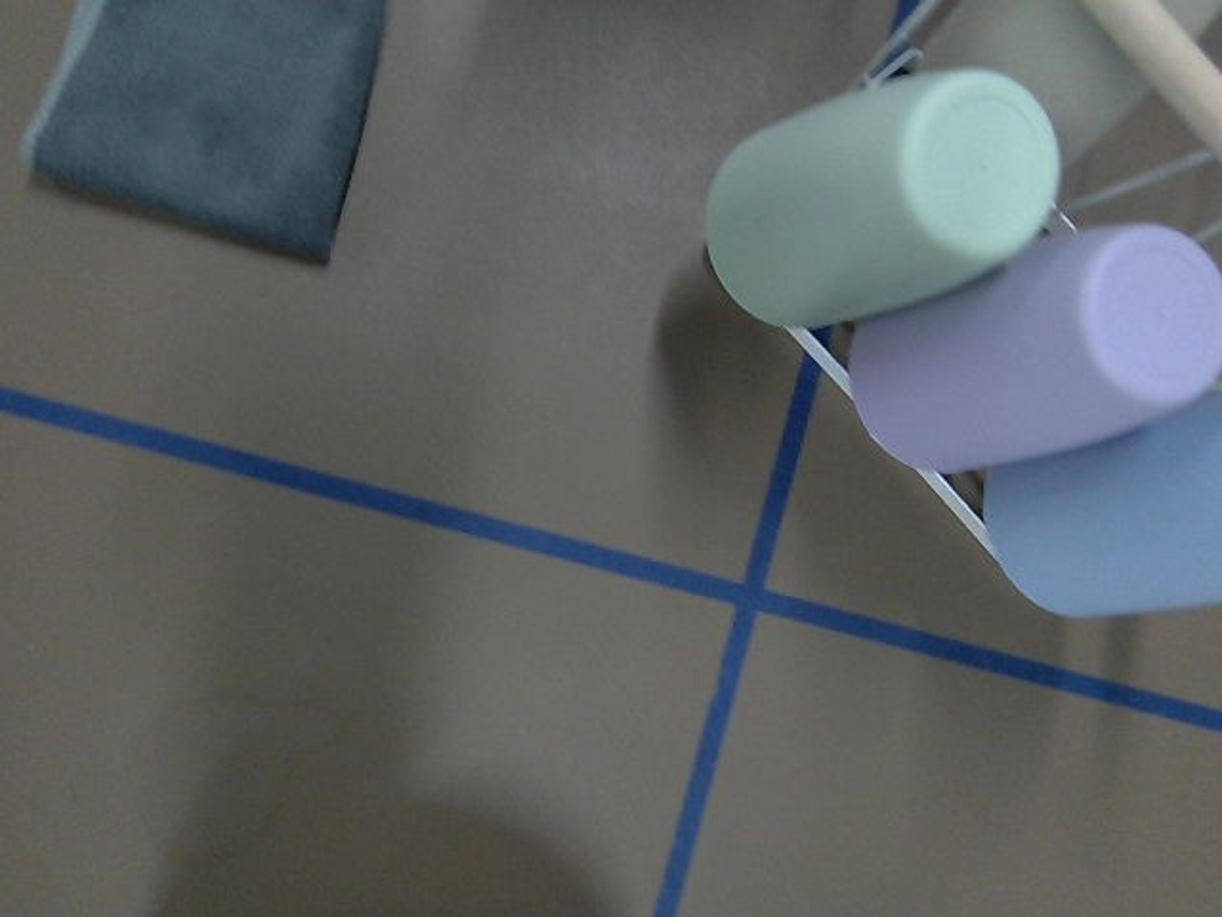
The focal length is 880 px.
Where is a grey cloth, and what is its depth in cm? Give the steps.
Location: (214, 113)
Edge pixels: (64, 56), (360, 132)
Size in the image = √((360 - 64)² + (132 - 56)²) = 306 px
Physical size ≈ 12.1 cm
Depth = focal length · physical size / size in the image = 880 · 12.1 / 306 = 34.8 cm
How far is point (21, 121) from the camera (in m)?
0.365
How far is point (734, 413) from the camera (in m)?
0.392
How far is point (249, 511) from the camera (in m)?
0.366
